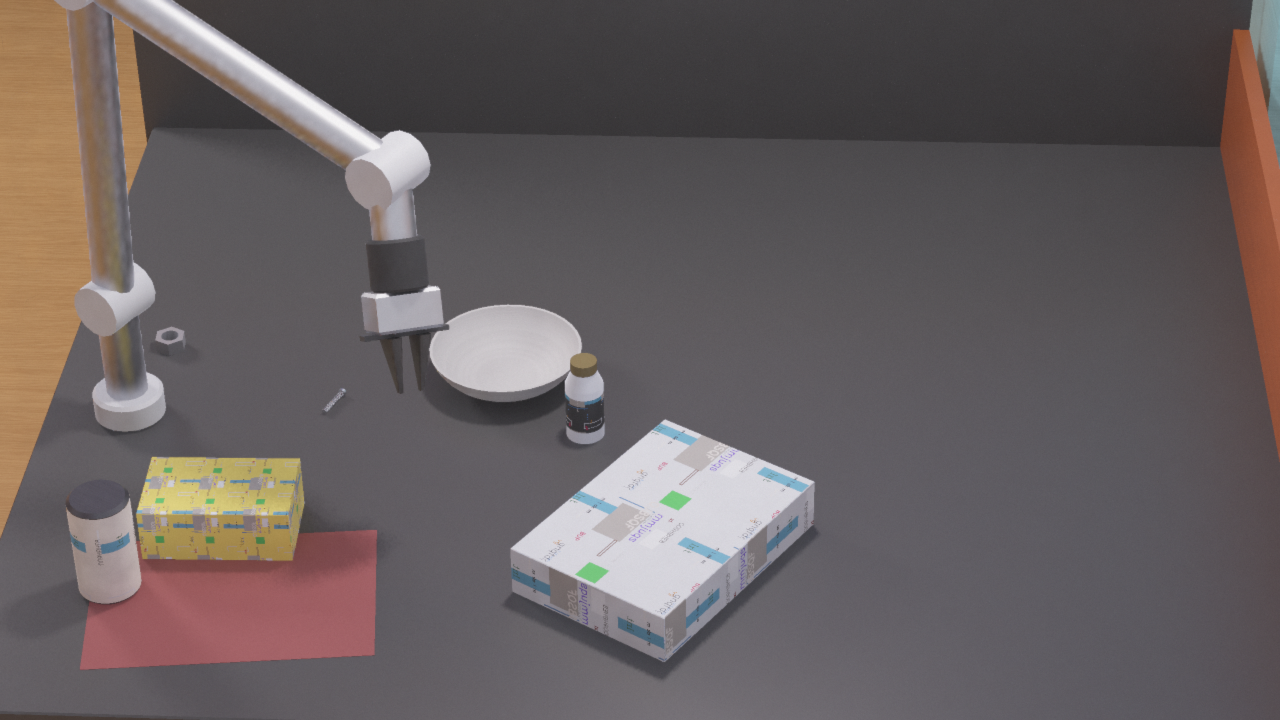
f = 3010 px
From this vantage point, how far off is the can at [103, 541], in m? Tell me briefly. Approximately 3.12 meters.
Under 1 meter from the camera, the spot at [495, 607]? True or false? false
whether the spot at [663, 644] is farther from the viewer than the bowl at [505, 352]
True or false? false
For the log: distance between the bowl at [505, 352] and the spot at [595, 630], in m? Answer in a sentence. My estimate is 0.51 meters.
